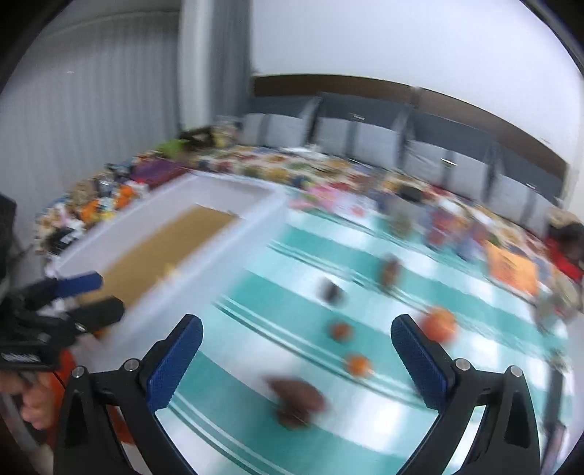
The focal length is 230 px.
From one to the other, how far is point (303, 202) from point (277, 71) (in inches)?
60.94

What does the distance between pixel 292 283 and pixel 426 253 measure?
33.5 centimetres

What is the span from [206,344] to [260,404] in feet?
0.397

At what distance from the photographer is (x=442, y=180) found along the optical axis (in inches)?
40.19

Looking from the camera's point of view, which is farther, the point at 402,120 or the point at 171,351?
the point at 402,120

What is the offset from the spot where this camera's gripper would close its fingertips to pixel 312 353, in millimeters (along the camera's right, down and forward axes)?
(24, 108, 165)

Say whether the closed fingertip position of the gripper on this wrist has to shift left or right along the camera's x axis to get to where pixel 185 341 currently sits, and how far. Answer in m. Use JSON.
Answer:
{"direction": "left", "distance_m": 0.051}

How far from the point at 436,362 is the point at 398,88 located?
155.9 centimetres

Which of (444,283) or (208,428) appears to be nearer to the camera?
(208,428)

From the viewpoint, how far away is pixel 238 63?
4.455ft

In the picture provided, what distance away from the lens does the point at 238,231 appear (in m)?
0.347

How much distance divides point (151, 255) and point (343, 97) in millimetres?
1386

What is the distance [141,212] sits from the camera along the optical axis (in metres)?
0.448

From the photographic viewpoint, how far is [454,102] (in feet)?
2.896

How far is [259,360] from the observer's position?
283 millimetres

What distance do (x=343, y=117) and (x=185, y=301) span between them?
133.6 cm

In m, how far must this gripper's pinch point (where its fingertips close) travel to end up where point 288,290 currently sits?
0.261

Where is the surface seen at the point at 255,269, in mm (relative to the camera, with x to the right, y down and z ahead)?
(-76, 35, 423)

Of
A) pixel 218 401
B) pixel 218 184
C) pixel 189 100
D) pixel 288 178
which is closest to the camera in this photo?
pixel 218 401

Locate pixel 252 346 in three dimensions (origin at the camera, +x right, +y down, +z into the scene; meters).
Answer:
(-0.062, 0.137, 0.300)

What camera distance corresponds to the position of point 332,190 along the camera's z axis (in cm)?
60.5

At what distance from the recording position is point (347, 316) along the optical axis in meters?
0.345

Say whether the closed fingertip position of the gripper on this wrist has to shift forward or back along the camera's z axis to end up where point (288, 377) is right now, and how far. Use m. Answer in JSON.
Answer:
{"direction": "forward", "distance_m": 0.135}

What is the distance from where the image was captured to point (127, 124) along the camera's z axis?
1.921m

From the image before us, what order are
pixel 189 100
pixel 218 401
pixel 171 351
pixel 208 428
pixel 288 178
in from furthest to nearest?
pixel 189 100 → pixel 288 178 → pixel 218 401 → pixel 208 428 → pixel 171 351

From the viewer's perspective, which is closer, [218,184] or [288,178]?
[218,184]

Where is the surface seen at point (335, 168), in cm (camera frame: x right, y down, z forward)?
(21.5, -44.0, 112.4)
